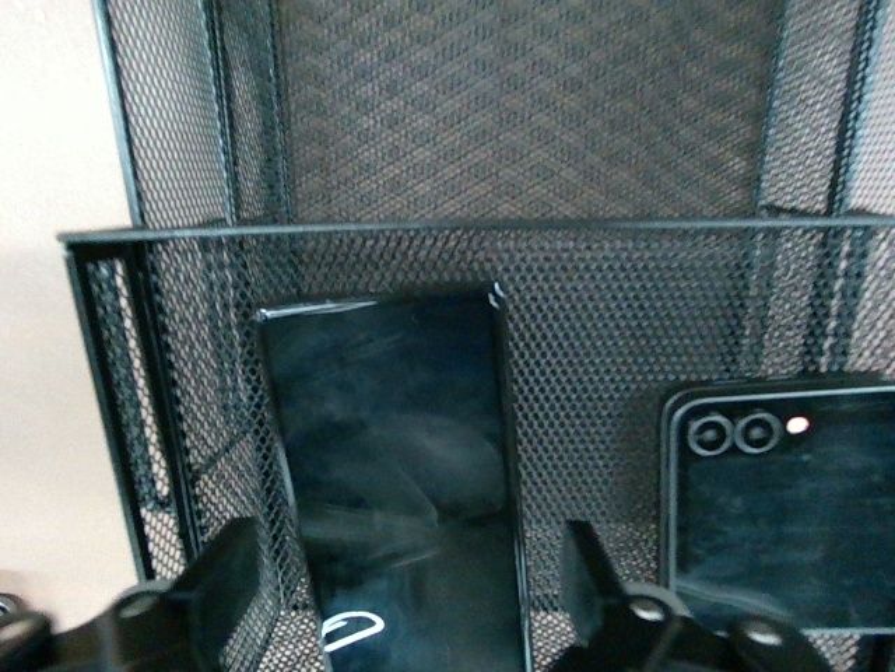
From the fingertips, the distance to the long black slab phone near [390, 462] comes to 1 in.
